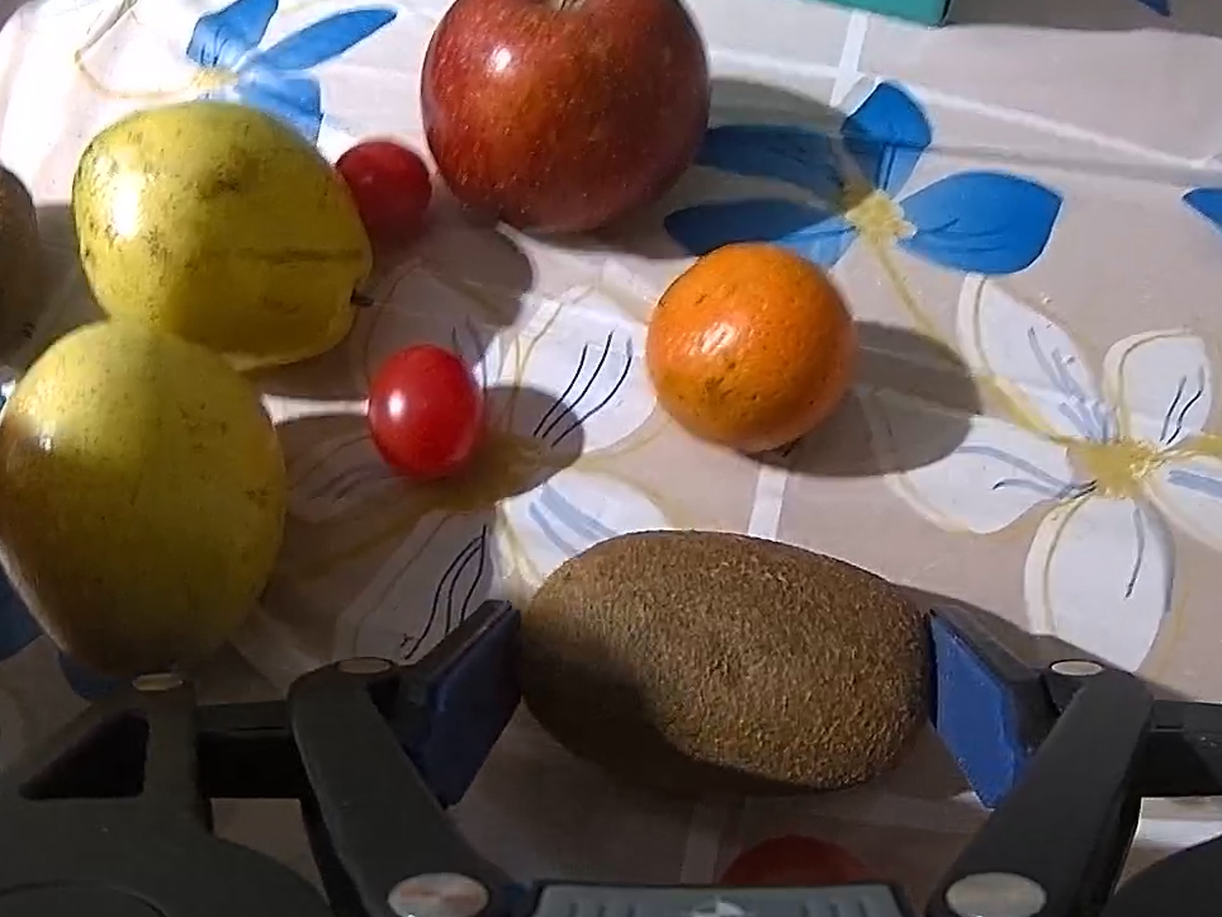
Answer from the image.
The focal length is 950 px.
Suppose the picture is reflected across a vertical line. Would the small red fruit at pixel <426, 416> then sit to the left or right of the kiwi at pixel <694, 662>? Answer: Right
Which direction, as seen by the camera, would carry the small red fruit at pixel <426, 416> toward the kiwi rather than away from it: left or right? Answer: Right
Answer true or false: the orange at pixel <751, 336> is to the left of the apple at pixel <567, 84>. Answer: False
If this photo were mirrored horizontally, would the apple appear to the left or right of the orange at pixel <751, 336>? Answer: Right
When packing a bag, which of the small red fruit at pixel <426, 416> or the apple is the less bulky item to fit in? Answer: The small red fruit
